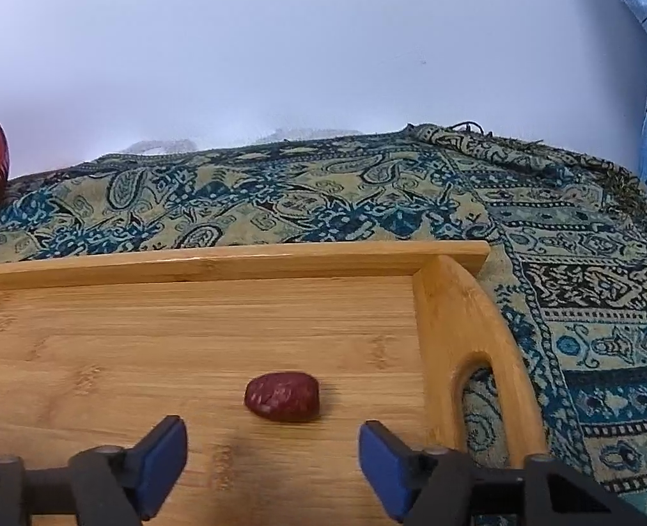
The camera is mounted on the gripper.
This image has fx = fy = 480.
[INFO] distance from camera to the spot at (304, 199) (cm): 36.5
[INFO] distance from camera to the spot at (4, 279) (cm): 28.0
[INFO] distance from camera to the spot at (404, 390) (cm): 19.9
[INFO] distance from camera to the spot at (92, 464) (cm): 7.9
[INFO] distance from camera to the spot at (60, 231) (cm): 36.4
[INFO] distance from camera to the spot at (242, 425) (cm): 19.0
